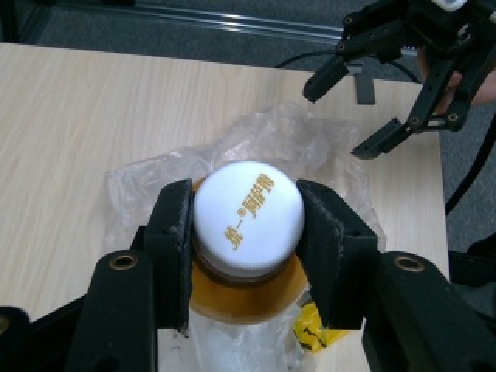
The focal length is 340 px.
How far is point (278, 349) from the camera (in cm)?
25.8
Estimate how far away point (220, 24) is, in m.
1.320
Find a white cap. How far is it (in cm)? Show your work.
Location: (248, 199)
Edges: (248, 161), (248, 278)
Size in the image = 278 - 161 = 117 px
Physical size ≈ 3.2 cm
Depth = focal length · physical size / size in the image = 340 · 3.2 / 117 = 9.3 cm
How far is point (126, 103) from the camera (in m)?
0.418
